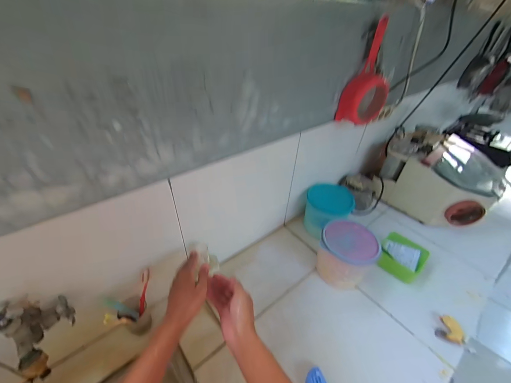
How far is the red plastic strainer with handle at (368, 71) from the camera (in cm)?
71.8
